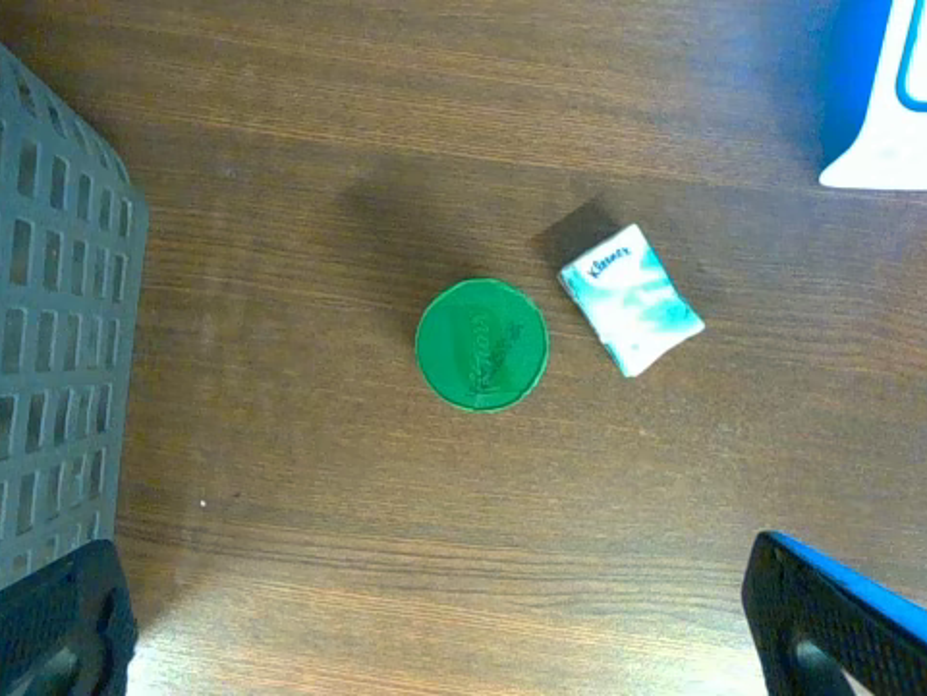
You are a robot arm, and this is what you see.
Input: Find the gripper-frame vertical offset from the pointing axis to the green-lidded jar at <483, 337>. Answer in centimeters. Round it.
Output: Move 6 centimeters down.
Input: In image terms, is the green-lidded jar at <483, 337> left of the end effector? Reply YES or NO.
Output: NO.
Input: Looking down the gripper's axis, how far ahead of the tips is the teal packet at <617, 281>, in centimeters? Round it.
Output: 27 centimeters forward.
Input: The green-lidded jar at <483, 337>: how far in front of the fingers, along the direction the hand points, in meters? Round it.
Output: 0.21 meters more.
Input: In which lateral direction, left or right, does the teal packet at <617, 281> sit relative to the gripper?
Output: My answer: right.
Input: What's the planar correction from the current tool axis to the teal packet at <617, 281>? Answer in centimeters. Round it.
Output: It's 10 centimeters right and 5 centimeters down in the gripper's frame.
